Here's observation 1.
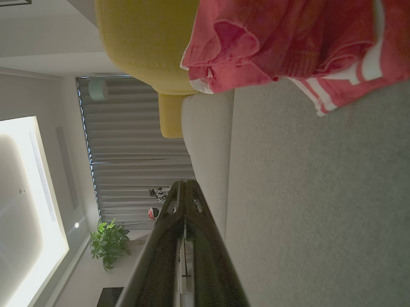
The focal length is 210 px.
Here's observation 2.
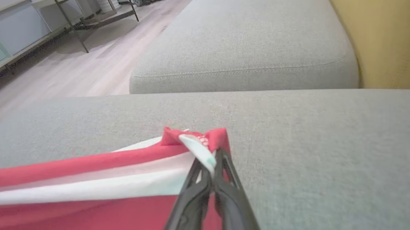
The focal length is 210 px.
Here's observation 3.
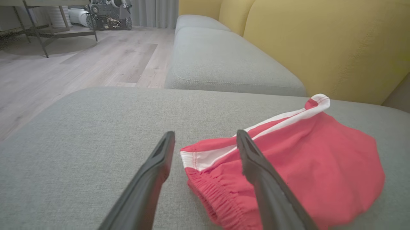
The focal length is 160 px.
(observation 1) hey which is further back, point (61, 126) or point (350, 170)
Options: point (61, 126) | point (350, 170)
point (61, 126)
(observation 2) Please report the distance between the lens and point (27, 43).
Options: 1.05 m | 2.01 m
2.01 m
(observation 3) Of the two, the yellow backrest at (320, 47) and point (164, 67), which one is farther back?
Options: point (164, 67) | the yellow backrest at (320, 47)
point (164, 67)
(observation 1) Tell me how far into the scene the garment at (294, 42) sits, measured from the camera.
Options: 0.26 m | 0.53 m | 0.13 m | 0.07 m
0.13 m
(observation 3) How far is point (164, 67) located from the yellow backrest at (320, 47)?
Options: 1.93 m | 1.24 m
1.24 m
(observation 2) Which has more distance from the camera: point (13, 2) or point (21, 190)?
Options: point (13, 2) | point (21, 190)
point (13, 2)
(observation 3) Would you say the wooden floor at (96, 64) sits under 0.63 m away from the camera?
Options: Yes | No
No
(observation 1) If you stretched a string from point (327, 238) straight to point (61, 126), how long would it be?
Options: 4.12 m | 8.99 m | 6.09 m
4.12 m
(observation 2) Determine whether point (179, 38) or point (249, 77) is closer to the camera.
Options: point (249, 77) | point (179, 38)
point (249, 77)
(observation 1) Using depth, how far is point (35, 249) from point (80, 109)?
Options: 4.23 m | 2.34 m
2.34 m
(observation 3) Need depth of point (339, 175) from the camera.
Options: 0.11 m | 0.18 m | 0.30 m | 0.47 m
0.18 m
